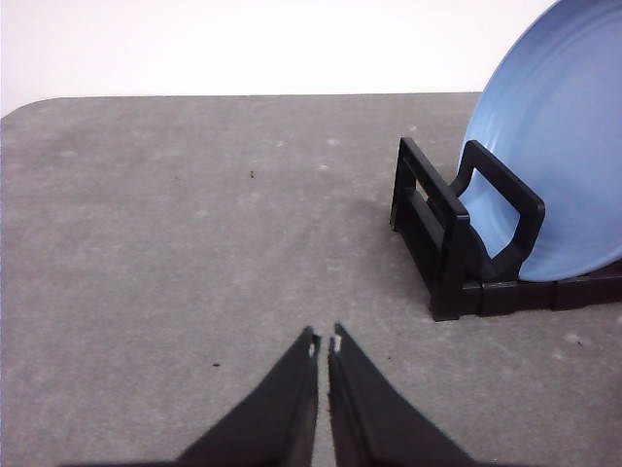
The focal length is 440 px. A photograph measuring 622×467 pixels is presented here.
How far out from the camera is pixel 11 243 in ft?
1.17

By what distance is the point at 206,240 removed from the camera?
1.184 feet

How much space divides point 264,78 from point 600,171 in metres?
0.52

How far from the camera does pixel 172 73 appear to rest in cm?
66.9

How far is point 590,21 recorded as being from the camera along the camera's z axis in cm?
30.2

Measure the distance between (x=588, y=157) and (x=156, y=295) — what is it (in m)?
0.30

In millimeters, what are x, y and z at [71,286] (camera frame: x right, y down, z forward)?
(-178, 38, 313)

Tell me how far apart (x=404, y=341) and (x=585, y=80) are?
220 millimetres

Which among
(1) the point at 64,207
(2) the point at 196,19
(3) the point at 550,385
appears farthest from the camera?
(2) the point at 196,19

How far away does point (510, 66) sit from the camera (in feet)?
1.18

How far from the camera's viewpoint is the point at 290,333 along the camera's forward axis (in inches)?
10.91

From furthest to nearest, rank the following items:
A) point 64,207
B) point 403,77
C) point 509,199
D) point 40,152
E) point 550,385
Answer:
point 403,77
point 40,152
point 64,207
point 509,199
point 550,385

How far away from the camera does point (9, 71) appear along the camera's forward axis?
649 millimetres

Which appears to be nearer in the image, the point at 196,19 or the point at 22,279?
the point at 22,279

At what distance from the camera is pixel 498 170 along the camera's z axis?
30.0 centimetres

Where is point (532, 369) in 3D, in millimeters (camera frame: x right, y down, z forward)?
(120, 79, 255)

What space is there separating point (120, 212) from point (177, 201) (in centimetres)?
5.0

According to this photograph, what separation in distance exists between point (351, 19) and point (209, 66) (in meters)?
0.22

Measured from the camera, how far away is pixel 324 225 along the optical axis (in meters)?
0.38

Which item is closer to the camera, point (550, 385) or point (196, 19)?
point (550, 385)

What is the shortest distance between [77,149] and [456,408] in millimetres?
489

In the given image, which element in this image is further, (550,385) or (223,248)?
(223,248)

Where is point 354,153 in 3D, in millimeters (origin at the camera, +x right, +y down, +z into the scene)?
(36, -92, 510)
